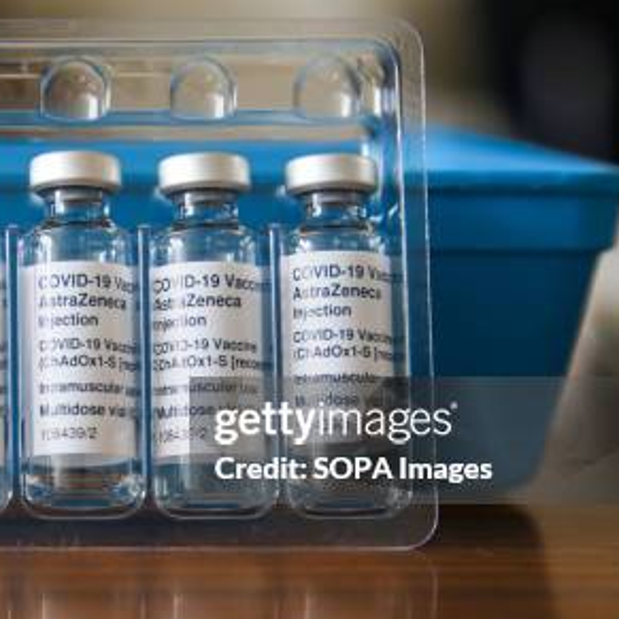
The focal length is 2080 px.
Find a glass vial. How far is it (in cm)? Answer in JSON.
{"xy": [79, 343], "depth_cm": 30.4}
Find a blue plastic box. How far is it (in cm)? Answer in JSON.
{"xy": [479, 264], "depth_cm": 33.2}
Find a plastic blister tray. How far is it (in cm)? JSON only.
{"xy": [73, 111], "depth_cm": 33.8}
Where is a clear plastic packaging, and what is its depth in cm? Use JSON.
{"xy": [88, 281], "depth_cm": 30.5}
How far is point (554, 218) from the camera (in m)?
0.330
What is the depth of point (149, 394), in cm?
31.2
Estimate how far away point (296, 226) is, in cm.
32.6
